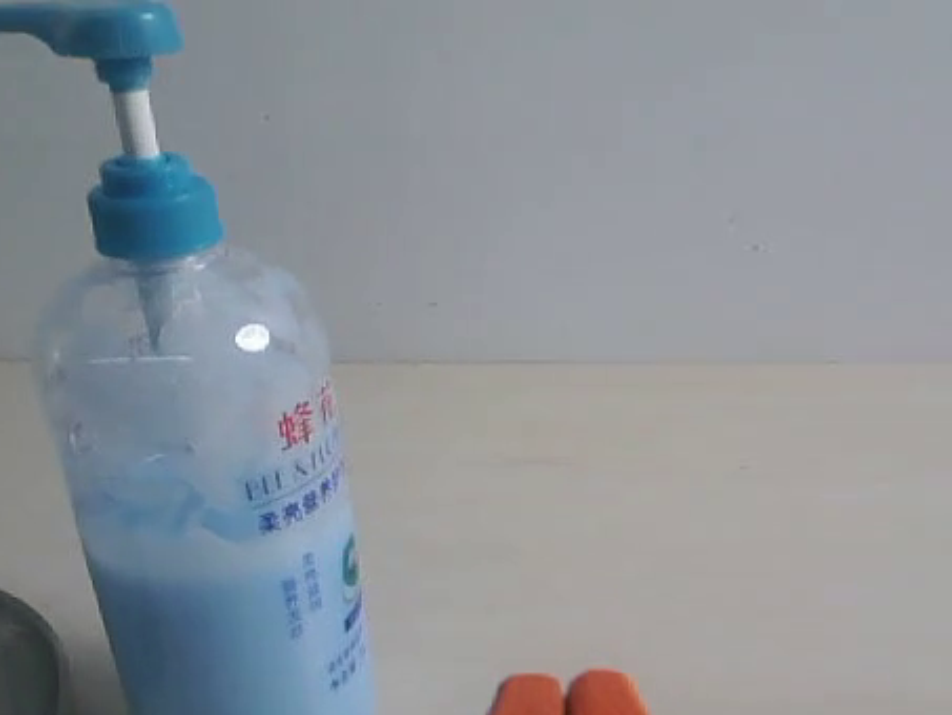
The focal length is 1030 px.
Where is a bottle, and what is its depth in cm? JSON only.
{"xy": [221, 547], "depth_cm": 31.9}
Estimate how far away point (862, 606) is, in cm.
46.8
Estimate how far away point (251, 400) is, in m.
0.307
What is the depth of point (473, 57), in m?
0.605
